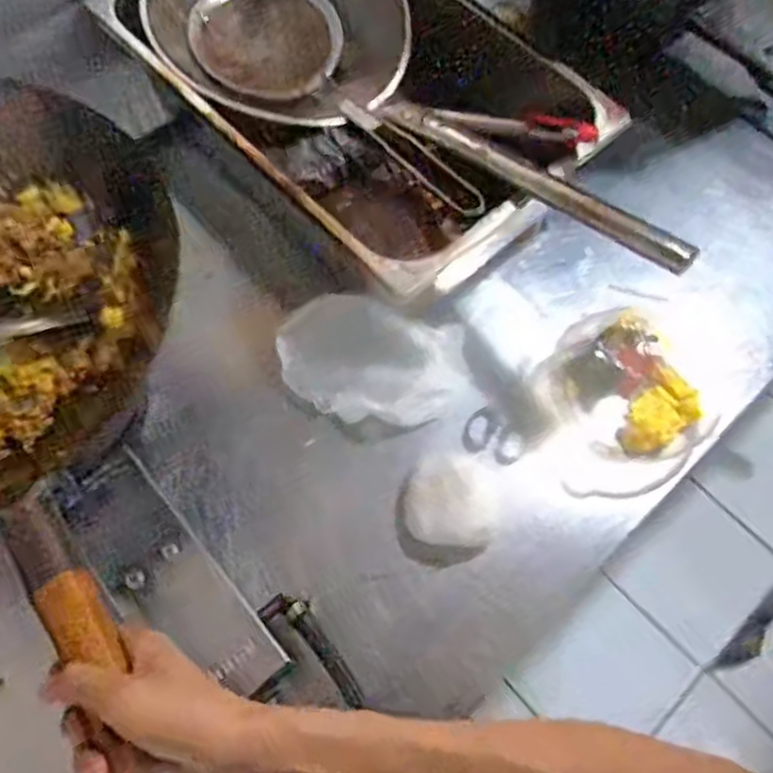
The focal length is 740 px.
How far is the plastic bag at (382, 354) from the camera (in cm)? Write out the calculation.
Opposite edges: (278, 329), (454, 404)
True span ≈ 19.4 cm
Span in the image = √((454 − 278)² + (404 − 329)²) = 191 px
Distance = focal length × true span ÷ span in the image = 740 × 19.4 ÷ 191 = 75.2 cm
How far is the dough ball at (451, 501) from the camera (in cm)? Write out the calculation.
Opposite edges: (401, 500), (501, 500)
True span ≈ 9.5 cm
Span in the image = 501 − 401 = 100 px
Distance = focal length × true span ÷ span in the image = 740 × 9.5 ÷ 100 = 70.3 cm
